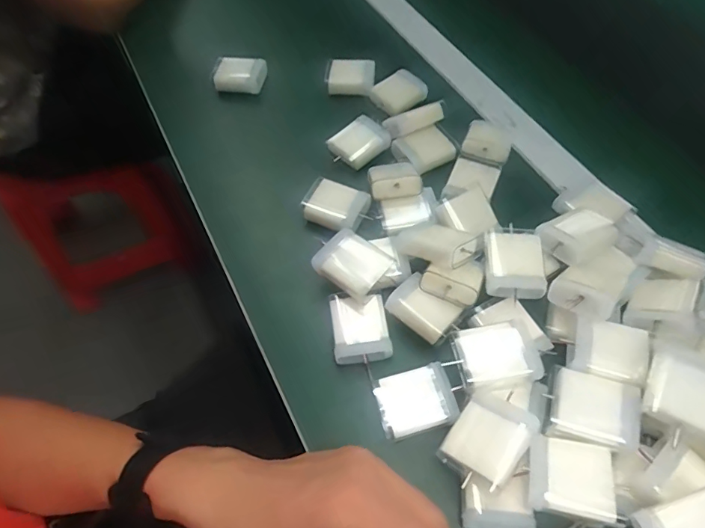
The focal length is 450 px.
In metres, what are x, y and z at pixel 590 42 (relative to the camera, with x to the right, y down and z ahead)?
(0.418, -0.390, 0.796)

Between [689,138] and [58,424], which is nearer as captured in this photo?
[58,424]

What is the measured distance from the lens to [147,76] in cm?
69.9

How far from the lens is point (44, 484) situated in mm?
318

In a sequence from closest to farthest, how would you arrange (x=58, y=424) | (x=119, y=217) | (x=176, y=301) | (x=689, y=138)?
(x=58, y=424) → (x=689, y=138) → (x=119, y=217) → (x=176, y=301)

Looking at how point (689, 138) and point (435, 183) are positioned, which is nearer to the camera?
point (435, 183)

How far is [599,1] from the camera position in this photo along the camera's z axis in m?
0.755

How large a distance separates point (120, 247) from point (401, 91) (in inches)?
39.80

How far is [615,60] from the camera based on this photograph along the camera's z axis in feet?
2.718

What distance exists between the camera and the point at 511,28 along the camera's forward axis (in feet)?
2.417

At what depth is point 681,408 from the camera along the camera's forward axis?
0.266 m

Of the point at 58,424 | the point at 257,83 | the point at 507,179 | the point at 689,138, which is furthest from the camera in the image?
the point at 689,138

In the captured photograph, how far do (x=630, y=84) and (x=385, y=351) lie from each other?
83.6 centimetres

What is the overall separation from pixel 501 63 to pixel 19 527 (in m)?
0.858

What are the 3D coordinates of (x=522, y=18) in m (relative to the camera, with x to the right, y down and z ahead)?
(0.273, -0.396, 0.728)

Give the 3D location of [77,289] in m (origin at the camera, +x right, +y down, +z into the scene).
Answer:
(-0.803, 0.075, 1.320)

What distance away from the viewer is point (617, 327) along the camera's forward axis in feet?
1.007

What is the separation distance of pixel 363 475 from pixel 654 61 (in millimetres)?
952

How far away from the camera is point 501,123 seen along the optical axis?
450 millimetres

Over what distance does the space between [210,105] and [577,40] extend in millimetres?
652

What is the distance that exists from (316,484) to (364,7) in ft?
2.253

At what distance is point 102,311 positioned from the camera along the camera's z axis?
1.400m

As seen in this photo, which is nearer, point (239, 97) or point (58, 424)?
point (58, 424)
